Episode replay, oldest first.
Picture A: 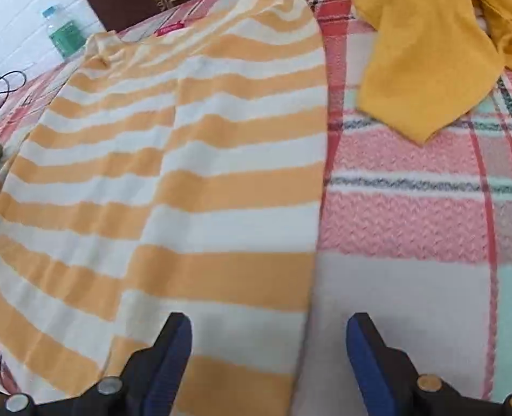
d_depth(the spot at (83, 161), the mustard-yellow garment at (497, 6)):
11.2 centimetres
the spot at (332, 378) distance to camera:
10.8 centimetres
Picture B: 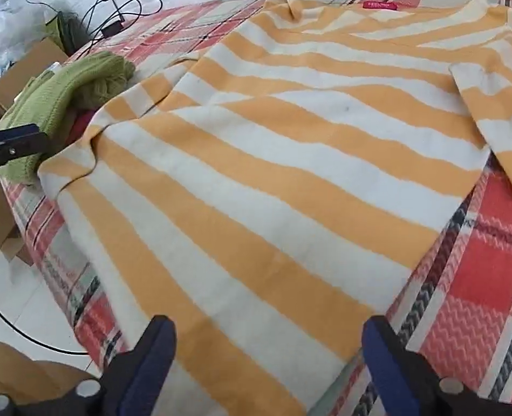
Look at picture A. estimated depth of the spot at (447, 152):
15.1 centimetres
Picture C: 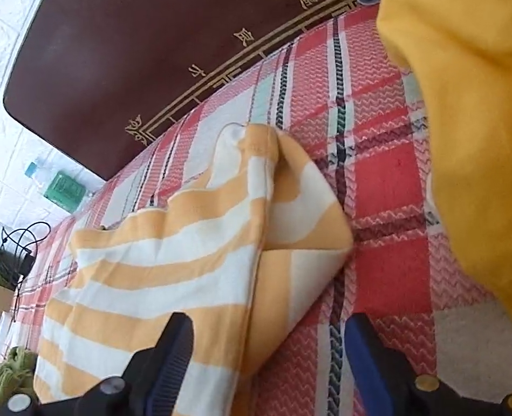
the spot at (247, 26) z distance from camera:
29.4 centimetres
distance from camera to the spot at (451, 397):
6.3 centimetres
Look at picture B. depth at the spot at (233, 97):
28.7 centimetres
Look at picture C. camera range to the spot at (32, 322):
53.5 centimetres
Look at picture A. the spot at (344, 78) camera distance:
21.7 centimetres
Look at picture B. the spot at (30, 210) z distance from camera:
34.0 centimetres
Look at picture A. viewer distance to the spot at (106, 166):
24.9 centimetres
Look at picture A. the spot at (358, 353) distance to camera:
9.5 centimetres
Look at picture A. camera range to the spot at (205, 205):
18.1 centimetres
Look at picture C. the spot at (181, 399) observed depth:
12.6 centimetres
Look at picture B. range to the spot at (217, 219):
19.4 centimetres
